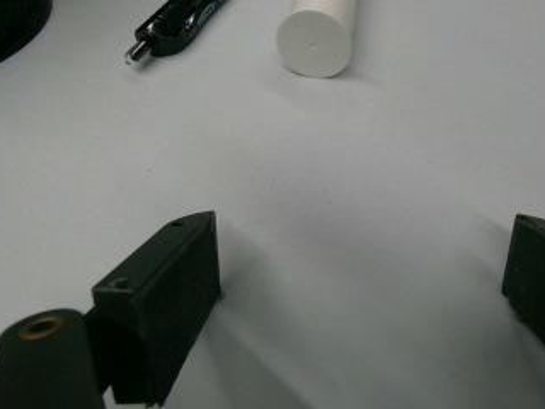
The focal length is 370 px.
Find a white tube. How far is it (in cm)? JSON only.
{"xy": [315, 29], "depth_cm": 12.3}
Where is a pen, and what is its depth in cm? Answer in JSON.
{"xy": [166, 33], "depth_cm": 14.2}
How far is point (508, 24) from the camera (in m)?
0.15
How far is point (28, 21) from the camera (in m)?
0.15
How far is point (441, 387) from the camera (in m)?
0.09
